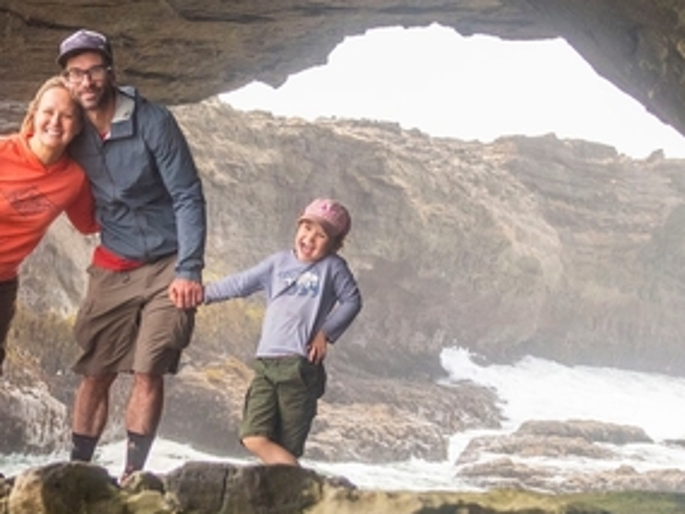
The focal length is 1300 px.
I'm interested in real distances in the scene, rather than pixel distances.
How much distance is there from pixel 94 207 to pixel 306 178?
1901 cm

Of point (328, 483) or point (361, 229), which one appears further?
point (361, 229)

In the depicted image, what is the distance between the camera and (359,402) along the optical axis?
832 inches

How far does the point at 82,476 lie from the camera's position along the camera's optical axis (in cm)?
463

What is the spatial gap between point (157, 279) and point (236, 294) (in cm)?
37

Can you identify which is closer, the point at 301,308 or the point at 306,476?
the point at 306,476

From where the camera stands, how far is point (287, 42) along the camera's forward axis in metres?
9.99

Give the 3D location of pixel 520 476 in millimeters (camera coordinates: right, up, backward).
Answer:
(2309, -2858, -16807)

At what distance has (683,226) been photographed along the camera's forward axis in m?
30.6

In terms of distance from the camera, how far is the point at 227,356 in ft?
64.2

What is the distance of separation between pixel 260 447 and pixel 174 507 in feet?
3.48

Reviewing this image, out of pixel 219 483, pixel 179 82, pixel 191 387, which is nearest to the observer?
pixel 219 483

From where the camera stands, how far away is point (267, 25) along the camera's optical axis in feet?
31.2

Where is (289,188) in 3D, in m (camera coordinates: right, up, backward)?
(-1.00, 1.29, -24.51)

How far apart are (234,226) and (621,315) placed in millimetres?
10656

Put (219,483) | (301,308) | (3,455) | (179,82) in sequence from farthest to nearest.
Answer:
(3,455)
(179,82)
(301,308)
(219,483)

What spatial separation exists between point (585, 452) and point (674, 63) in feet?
41.1

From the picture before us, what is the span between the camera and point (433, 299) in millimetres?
26031

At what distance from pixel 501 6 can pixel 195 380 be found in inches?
392

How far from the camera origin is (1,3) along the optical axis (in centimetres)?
871

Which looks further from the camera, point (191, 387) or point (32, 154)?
point (191, 387)

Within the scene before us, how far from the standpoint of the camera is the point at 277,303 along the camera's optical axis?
223 inches

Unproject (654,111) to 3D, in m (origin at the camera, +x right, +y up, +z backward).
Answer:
(2.11, 0.98, -8.84)
